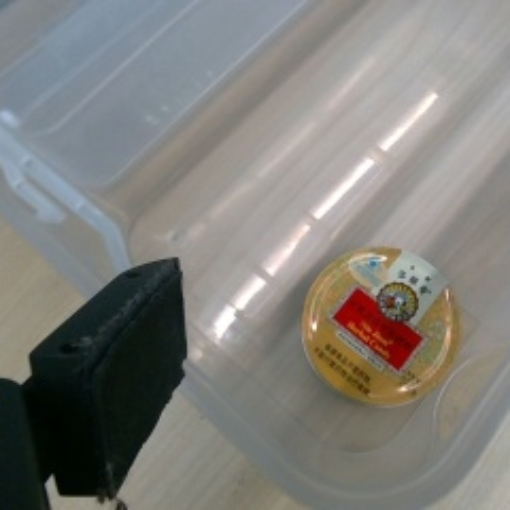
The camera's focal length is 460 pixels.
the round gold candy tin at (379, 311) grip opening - 7 centimeters
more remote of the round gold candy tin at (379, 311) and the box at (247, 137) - The box
